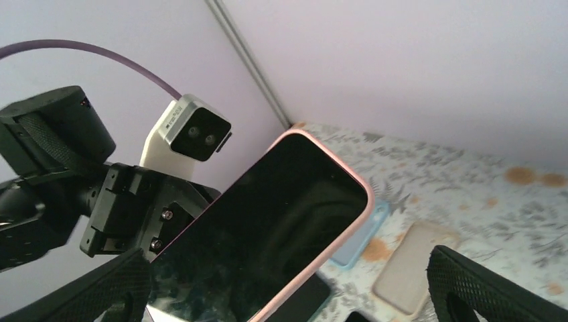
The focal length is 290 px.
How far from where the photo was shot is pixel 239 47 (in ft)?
2.654

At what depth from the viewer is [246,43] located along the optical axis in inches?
31.85

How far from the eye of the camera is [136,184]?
0.194m

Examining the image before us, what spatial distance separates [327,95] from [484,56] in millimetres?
371

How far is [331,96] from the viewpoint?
2.358ft

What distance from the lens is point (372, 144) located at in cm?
68.5

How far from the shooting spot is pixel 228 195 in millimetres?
180

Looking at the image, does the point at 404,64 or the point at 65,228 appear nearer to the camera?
the point at 65,228

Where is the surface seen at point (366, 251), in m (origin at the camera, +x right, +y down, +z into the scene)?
(0.142, 0.152, 0.499)

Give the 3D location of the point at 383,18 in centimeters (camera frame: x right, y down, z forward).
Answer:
(15.9, -23.5, 46.3)

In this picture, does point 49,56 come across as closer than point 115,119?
Yes

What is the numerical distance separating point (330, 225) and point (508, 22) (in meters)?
0.381

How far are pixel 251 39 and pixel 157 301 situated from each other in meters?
0.735

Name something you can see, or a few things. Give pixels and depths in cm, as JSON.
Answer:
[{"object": "phone", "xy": [267, 235], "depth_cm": 16.5}]

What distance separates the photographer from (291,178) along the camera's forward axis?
0.171m

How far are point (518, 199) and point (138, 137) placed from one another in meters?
0.789

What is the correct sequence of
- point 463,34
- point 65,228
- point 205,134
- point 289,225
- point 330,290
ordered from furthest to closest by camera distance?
1. point 330,290
2. point 463,34
3. point 65,228
4. point 205,134
5. point 289,225

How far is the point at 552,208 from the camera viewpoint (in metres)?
0.408
